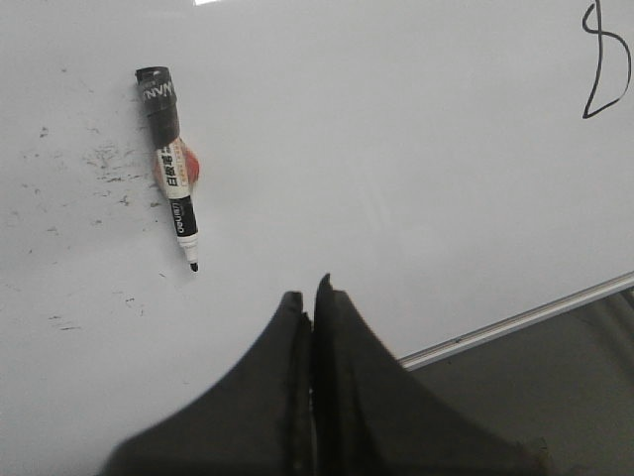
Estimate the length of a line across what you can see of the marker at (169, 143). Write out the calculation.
Actual span ≈ 13.2 cm
Endpoints: (151, 67), (197, 259)
Span in the image = √((197 - 151)² + (259 - 67)²) = 197 px
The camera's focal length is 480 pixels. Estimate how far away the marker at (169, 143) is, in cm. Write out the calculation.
Distance = focal length · actual span / span in the image = 480 · 13.2 / 197 = 32.2 cm
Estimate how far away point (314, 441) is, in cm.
10.4
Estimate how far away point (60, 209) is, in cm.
33.2
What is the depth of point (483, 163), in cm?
41.0
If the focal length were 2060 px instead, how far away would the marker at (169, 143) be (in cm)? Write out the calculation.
Distance = focal length · actual span / span in the image = 2060 · 13.2 / 197 = 138.0 cm
